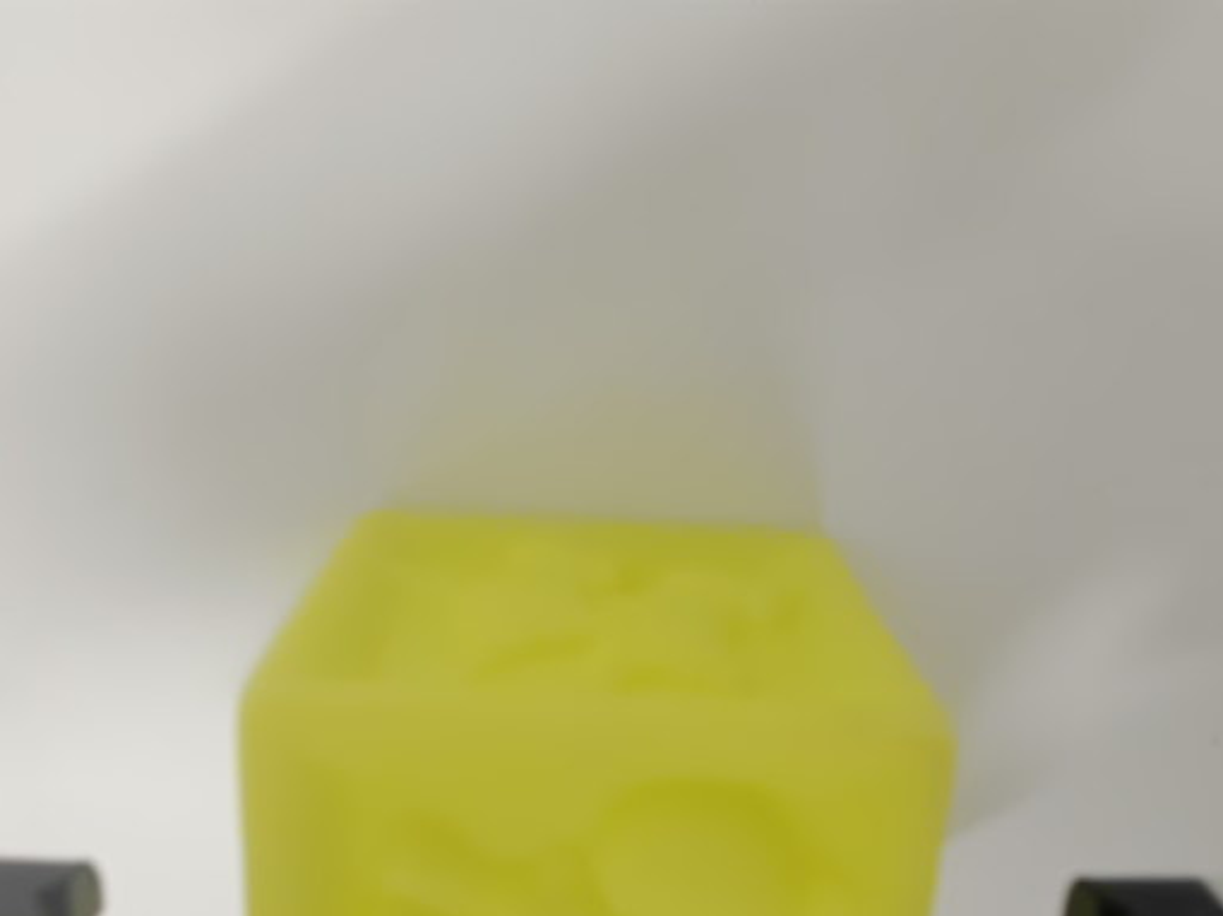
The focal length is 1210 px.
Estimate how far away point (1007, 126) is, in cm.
12.7
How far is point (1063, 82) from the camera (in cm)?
12.5
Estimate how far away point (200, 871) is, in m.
0.151
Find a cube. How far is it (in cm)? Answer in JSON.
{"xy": [599, 782], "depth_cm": 9.5}
